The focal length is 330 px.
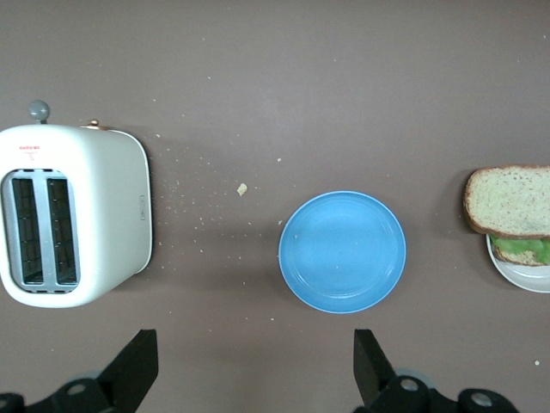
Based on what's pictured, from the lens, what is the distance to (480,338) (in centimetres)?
55.9

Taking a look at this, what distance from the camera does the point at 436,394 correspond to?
10.4 centimetres

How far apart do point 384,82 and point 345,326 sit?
0.40 meters

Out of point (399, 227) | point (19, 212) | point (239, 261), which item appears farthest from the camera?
point (239, 261)

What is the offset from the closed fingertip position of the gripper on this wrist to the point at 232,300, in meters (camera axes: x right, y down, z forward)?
(-0.066, 0.091, 0.400)

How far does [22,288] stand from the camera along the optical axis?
1.311 ft

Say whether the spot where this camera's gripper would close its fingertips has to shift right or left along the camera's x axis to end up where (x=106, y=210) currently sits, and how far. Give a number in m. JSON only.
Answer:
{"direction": "left", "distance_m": 0.199}

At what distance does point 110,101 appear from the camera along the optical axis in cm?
52.0

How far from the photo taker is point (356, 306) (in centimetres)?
54.0

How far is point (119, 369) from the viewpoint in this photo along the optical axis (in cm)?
11.6

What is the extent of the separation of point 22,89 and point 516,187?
77.0cm

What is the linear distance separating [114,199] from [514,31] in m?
0.61

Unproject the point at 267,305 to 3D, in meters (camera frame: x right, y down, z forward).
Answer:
(-0.017, 0.162, 0.563)

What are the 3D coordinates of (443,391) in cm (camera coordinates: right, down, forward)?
(28.8, 31.7, 57.6)

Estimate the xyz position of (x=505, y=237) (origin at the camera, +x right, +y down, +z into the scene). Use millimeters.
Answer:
(332, 40, 481)

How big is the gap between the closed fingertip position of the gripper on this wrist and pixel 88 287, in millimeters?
320

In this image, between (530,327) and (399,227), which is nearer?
(399,227)

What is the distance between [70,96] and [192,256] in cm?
31.8

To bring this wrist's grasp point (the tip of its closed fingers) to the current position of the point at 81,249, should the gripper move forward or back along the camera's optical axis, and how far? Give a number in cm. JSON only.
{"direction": "forward", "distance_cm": 22.3}

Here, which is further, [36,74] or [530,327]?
[530,327]

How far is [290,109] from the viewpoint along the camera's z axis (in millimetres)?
514

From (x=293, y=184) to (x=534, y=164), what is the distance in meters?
0.36

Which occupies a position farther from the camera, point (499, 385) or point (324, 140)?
point (499, 385)

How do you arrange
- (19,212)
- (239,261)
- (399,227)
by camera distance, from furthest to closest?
(239,261) → (399,227) → (19,212)

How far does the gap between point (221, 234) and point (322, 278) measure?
0.18m

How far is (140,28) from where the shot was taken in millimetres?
503

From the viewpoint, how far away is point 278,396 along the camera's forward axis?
588mm
